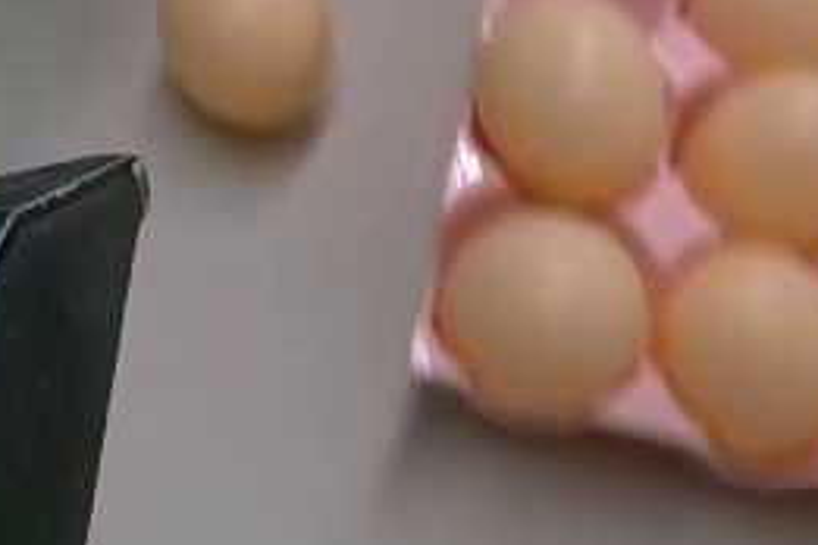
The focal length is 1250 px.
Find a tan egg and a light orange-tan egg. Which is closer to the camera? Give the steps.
Tan egg: pixel (537, 295), depth ≈ 22.8 cm
Light orange-tan egg: pixel (571, 83), depth ≈ 25.5 cm
Compare the depths: 22.8 < 25.5
Answer: tan egg
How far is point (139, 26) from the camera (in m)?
0.303
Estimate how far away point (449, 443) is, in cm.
24.9
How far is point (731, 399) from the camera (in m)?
0.229
